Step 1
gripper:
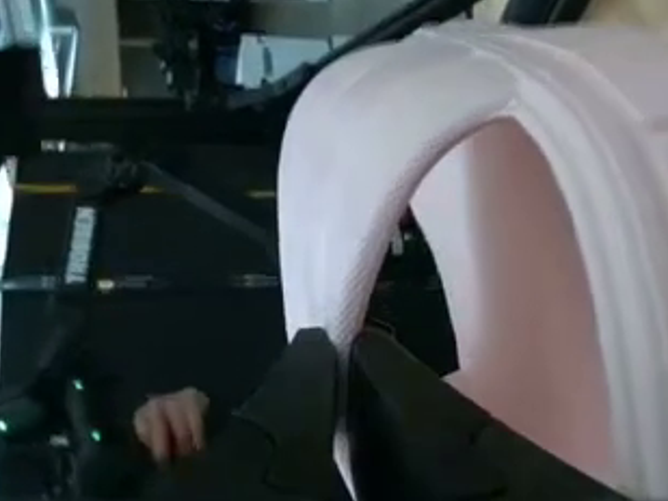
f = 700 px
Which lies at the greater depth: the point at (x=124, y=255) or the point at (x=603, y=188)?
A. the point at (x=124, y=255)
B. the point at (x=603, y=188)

A. the point at (x=124, y=255)

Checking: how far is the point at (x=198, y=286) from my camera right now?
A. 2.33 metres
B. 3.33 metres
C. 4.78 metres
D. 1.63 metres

A. 2.33 metres

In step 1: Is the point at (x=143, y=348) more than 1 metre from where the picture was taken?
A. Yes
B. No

A. Yes

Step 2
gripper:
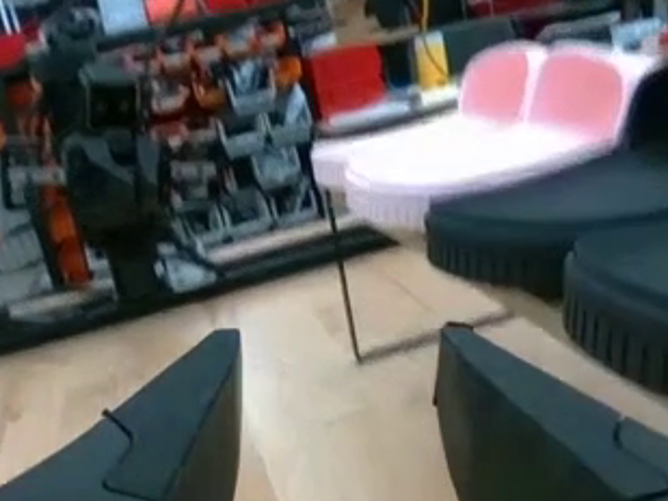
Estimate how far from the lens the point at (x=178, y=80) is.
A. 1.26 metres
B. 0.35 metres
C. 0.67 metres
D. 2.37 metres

D. 2.37 metres

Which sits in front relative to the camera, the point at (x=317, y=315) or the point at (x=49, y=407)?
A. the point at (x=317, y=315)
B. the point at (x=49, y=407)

B. the point at (x=49, y=407)

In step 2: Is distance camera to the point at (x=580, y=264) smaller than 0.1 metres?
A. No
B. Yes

A. No

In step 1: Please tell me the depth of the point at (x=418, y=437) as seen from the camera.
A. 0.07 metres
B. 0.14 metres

A. 0.07 metres

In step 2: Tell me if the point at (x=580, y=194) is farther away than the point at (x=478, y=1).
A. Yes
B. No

B. No

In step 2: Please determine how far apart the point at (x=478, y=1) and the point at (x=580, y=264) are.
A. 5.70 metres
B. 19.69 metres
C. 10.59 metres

A. 5.70 metres

